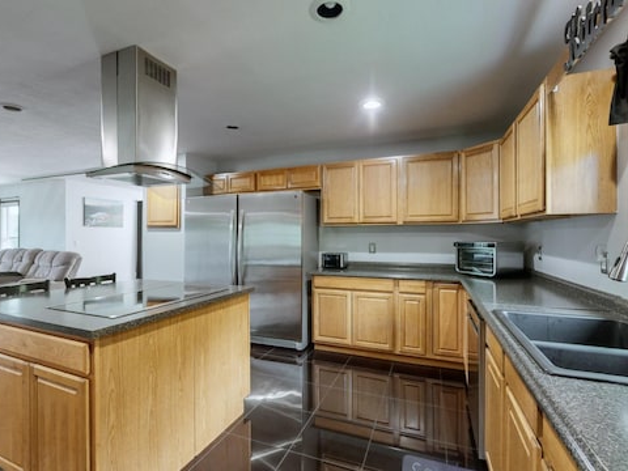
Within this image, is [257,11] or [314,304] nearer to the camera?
[257,11]

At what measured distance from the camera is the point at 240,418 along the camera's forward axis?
2.36 meters

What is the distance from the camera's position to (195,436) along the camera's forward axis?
194cm

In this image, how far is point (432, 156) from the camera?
12.0 feet

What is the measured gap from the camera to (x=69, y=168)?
212 inches

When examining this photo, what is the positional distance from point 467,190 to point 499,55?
1.49m

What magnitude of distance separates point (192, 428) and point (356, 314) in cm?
203

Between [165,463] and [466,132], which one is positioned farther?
[466,132]

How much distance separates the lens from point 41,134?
3599 mm

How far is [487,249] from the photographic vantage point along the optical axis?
10.6 feet

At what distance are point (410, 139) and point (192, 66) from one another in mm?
2595

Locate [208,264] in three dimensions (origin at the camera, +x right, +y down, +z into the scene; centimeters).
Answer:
(-129, 36, 403)

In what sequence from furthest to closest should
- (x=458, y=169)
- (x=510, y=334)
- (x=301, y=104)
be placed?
1. (x=458, y=169)
2. (x=301, y=104)
3. (x=510, y=334)

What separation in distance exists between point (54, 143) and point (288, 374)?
12.8ft

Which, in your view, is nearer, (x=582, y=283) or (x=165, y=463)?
(x=165, y=463)

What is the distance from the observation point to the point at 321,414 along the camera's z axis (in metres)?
2.46

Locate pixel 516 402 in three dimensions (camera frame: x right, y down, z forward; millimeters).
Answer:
(712, 593, 1249)

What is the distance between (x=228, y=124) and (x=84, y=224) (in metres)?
5.00

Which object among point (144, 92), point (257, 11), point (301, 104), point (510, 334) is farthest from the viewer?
point (301, 104)

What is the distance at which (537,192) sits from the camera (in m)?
2.09

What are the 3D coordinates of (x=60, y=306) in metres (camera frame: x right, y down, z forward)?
(-1.33, 0.37, 1.69)

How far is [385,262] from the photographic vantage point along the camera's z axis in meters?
4.17

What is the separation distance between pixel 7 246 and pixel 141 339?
332 inches
